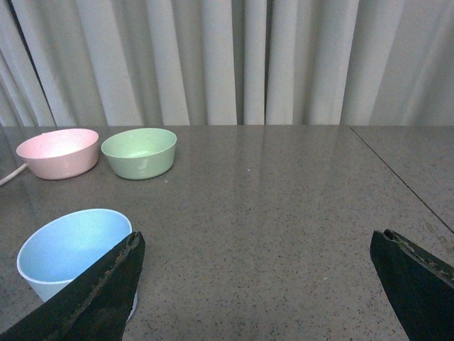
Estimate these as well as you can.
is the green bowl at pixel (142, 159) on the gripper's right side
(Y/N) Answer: N
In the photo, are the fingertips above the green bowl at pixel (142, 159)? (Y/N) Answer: N
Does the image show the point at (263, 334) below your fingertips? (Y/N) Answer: Y
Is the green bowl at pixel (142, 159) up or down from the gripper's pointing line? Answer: down
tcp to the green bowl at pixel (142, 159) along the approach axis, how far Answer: 29.0 centimeters
